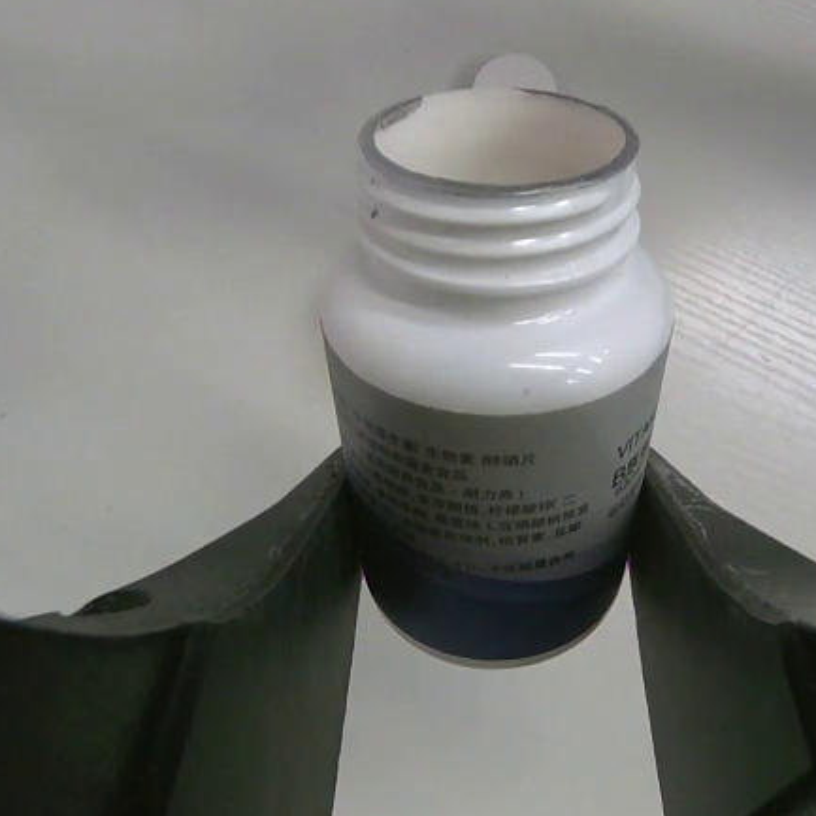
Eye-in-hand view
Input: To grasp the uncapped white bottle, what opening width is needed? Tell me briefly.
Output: Edge to edge, the uncapped white bottle spans 5.0 cm.
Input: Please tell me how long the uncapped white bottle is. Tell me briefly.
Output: The true length of the uncapped white bottle, not its pixel size, is 9.4 cm.
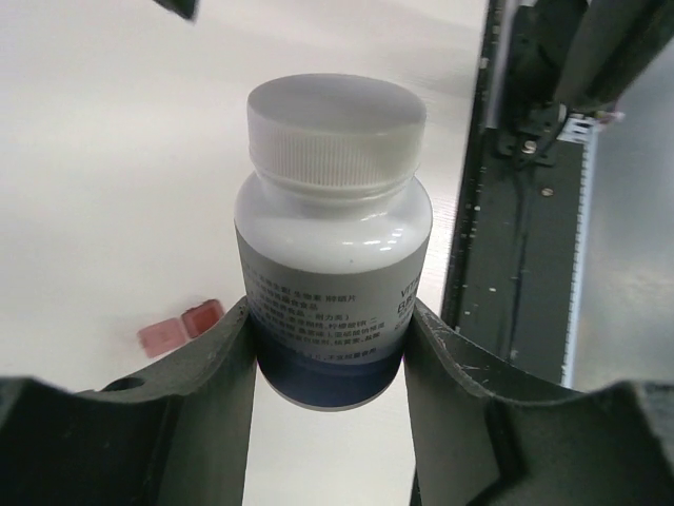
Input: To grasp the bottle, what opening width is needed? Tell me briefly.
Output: Edge to edge, the bottle spans 4.8 cm.
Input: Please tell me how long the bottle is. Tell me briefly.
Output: The true length of the bottle, not its pixel size, is 9.8 cm.
